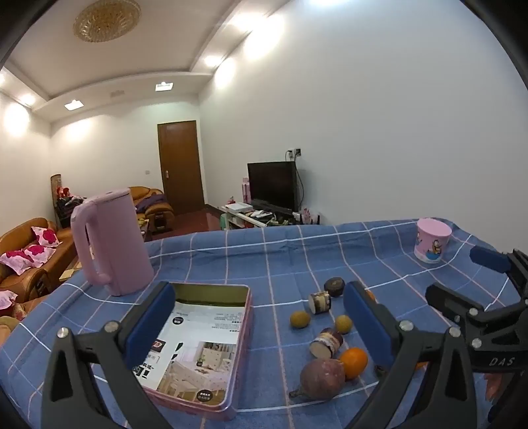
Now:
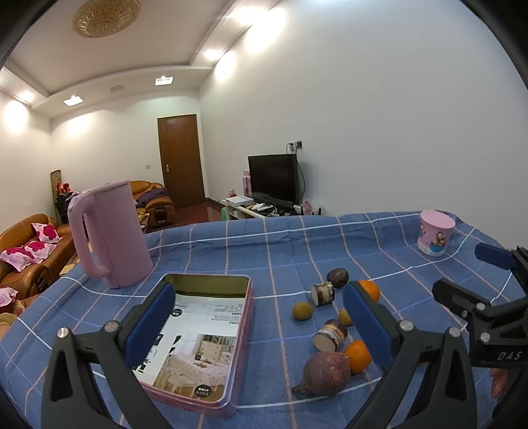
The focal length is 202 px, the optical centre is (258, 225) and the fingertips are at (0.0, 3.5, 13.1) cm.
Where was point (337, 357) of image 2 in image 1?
[332, 364]
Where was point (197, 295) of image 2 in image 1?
[197, 303]
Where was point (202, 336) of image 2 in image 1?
[203, 344]
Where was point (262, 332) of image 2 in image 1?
[261, 340]
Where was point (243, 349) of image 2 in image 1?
[242, 356]
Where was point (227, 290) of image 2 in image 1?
[227, 299]
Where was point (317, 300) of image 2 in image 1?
[314, 309]
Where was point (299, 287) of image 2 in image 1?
[297, 296]
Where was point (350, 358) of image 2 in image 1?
[345, 364]
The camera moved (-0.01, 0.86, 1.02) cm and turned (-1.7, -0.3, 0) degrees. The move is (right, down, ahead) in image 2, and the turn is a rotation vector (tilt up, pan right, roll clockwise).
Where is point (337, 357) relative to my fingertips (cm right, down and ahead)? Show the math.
Match in image 1: (332, 364)
Lens distortion: too large to triangulate
Depth ≈ 14.9 cm
Right of the camera ≈ 7.4 cm
Down from the camera ≈ 12.4 cm
From the fingertips = (right, down, depth) - fingertips = (7.4, 12.4, 14.9) - (0.0, 3.5, 13.1) = (7.4, 8.9, 1.8) cm
Between the fingers? no
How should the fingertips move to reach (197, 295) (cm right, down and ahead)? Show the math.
Match in image 1: (197, 303)
Lens distortion: small
With the camera's turn undone = (197, 303) rotated by (1.7, 0.3, 0) degrees = (199, 296)
Disparity in x = 199 - 197 = 2 px, too small to triangulate
Depth ≈ 32.4 cm
Right of the camera ≈ -10.6 cm
Down from the camera ≈ 12.1 cm
From the fingertips = (right, down, depth) - fingertips = (-10.6, 12.1, 32.4) - (0.0, 3.5, 13.1) = (-10.6, 8.6, 19.3) cm
Between the fingers? no
